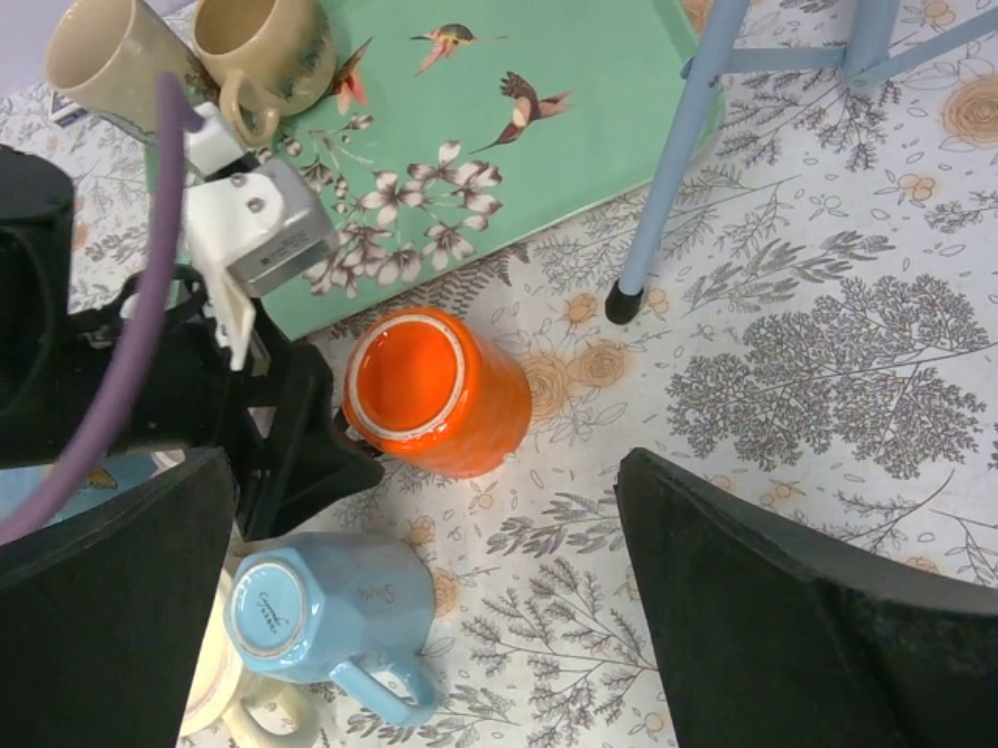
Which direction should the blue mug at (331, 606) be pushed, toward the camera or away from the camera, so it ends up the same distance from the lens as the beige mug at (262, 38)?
away from the camera
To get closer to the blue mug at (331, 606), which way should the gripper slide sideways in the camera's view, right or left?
left
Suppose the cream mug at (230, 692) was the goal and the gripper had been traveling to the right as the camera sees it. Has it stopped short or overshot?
overshot
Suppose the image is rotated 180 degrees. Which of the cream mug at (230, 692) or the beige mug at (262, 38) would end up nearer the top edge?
the cream mug
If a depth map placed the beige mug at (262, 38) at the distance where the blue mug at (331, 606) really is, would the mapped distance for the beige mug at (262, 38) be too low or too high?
too low
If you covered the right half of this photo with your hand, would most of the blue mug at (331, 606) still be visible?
yes
